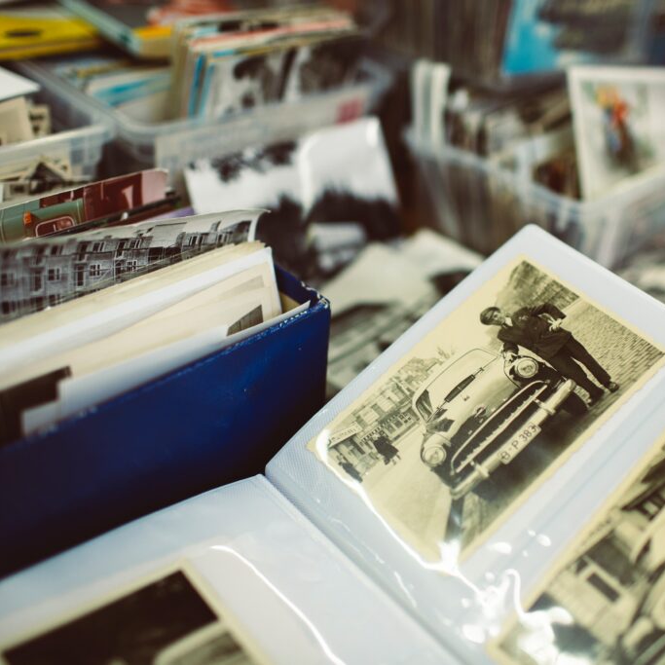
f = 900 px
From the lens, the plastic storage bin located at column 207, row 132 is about 767 millimeters away.
